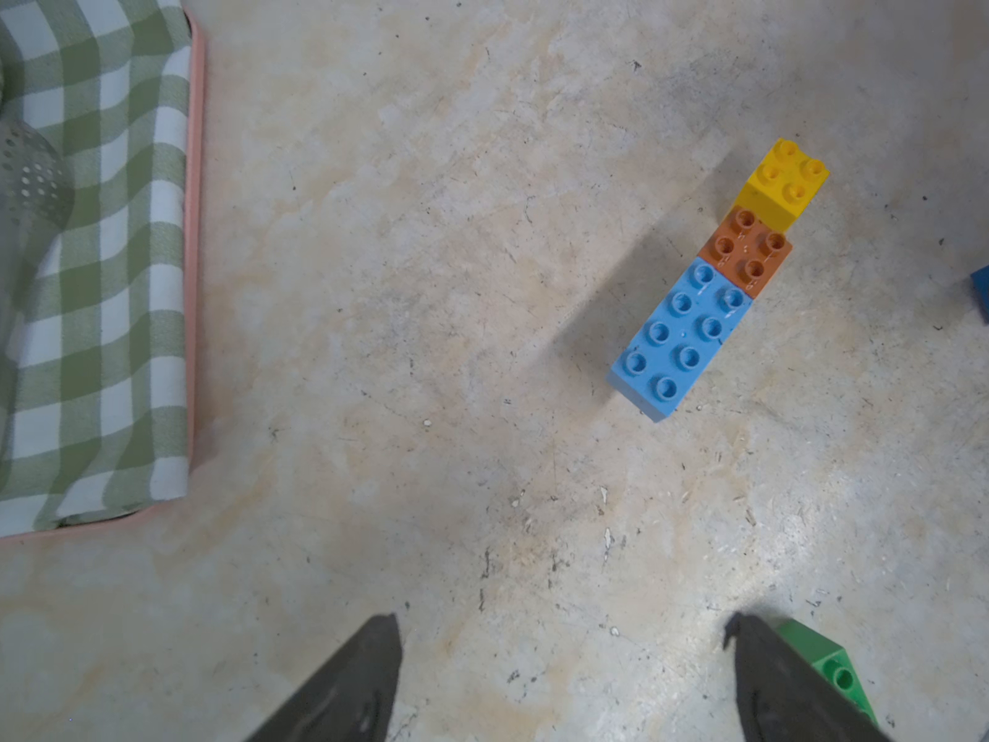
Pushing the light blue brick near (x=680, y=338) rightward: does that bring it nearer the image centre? No.
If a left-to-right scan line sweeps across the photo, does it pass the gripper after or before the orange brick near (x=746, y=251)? Before.
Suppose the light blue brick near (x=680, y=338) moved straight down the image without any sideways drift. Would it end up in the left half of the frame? No.
